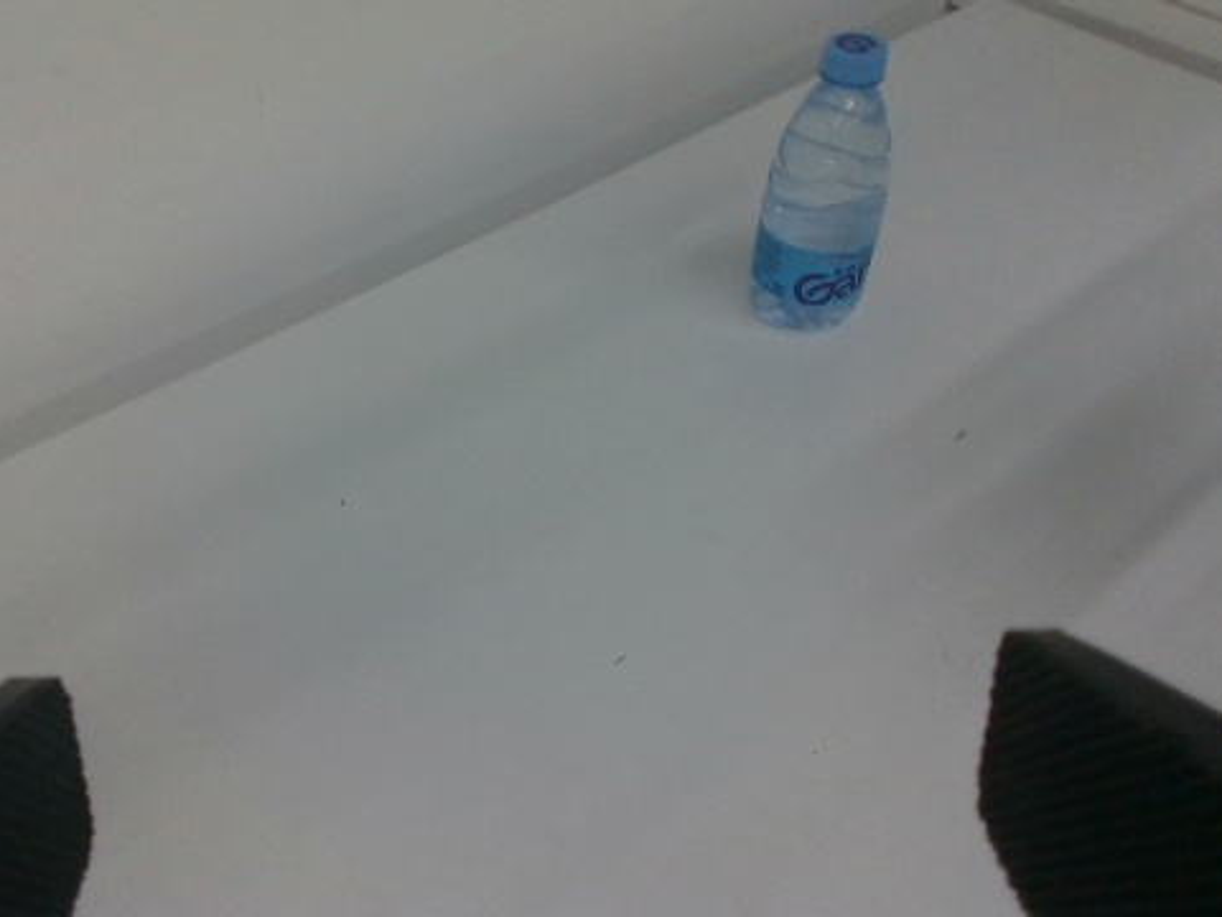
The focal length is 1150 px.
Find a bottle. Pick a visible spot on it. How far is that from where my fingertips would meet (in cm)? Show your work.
Where the fingertips would meet: at (532, 741), depth ≈ 11.9 cm
Bottle: at (831, 166), depth ≈ 59.3 cm
Ahead = object depth - fingertip depth = 59.3 - 11.9 = 47.4 cm
Right of the fingertips ≈ 16.8 cm
Down from the fingertips ≈ -18.1 cm
Straight-line distance = √(ahead² + right² + down²) = √(47.4² + 16.8² + (-18.1)²) = 53.4 cm
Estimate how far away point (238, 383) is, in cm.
62.6
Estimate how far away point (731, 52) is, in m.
0.844
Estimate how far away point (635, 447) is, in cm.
58.4
